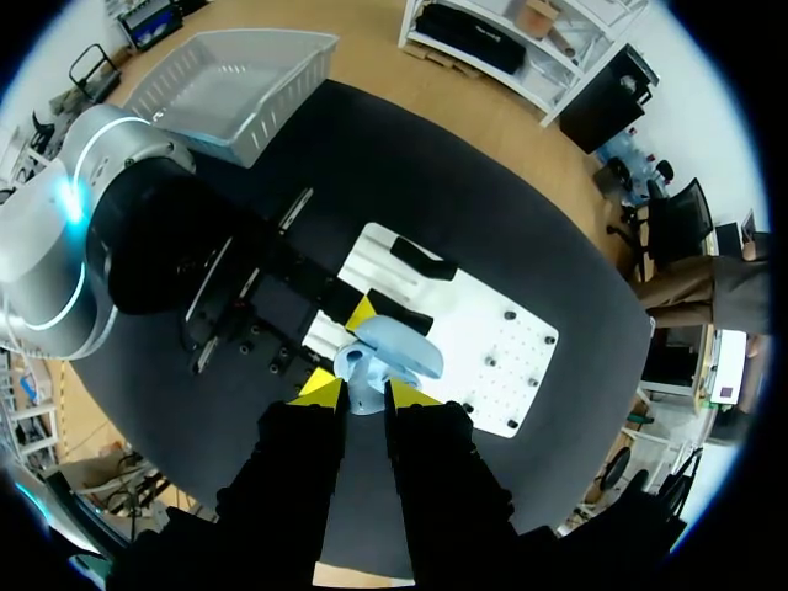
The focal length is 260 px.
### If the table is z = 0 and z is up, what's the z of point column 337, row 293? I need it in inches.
5.5 in

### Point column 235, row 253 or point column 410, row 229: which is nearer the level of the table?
point column 410, row 229

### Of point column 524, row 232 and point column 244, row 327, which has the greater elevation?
point column 244, row 327

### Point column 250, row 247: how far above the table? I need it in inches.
5.7 in

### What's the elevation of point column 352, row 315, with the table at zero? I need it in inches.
5.5 in

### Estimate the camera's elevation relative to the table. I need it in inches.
10.8 in

